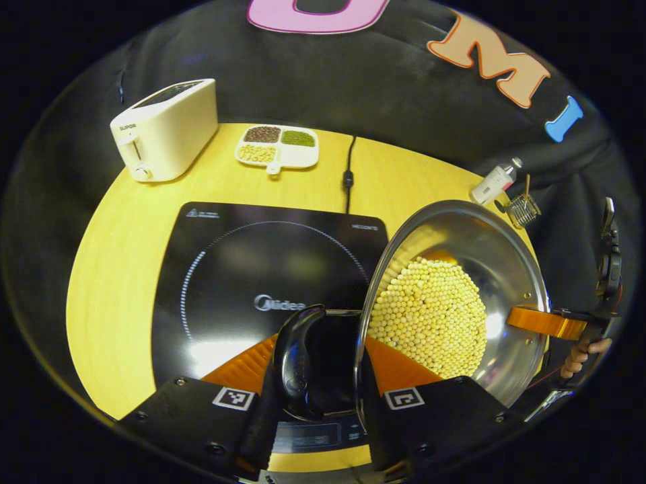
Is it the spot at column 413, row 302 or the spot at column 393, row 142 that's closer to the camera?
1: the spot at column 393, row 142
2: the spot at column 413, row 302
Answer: 2
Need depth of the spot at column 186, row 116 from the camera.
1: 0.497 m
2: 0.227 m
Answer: 2
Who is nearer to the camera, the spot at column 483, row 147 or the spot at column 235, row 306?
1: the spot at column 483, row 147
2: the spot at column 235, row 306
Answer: 2
